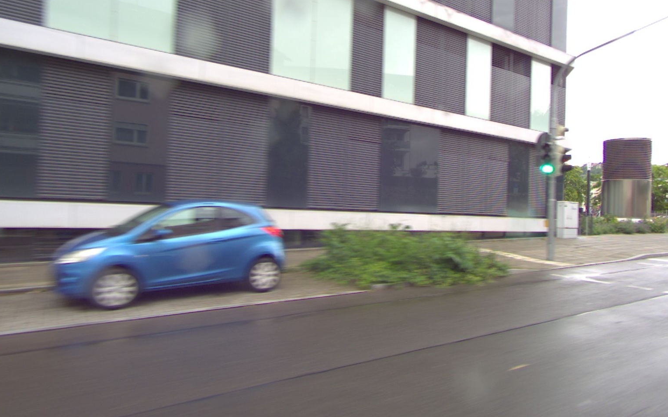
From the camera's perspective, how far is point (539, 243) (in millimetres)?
15170

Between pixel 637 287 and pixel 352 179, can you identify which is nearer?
pixel 637 287

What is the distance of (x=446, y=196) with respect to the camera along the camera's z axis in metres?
16.0

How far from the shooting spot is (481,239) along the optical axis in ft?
53.5

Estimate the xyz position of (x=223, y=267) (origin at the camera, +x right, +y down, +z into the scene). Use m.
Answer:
(-1.77, 0.90, 6.81)

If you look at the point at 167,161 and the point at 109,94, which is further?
the point at 167,161

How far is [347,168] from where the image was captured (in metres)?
13.7

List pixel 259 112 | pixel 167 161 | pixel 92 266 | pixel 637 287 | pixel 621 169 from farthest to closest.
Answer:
pixel 621 169 > pixel 259 112 > pixel 167 161 > pixel 637 287 > pixel 92 266

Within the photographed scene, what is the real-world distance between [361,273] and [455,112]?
9793mm

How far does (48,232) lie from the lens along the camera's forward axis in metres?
9.42

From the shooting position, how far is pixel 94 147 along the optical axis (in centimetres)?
969

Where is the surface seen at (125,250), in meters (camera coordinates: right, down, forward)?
(-2.95, 0.57, 5.99)

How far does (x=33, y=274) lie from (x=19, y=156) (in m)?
2.92

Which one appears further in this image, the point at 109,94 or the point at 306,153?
the point at 306,153

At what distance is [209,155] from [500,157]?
1201cm

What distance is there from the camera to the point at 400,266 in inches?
335

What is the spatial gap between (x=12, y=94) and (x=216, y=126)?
14.4ft

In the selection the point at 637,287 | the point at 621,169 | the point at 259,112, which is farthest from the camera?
the point at 621,169

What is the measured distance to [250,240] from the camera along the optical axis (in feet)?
23.2

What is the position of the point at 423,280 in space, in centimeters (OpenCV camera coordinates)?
(169, 132, 827)

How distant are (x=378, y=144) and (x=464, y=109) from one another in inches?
175

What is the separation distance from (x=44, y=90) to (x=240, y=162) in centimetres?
472

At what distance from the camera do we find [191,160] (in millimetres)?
10910
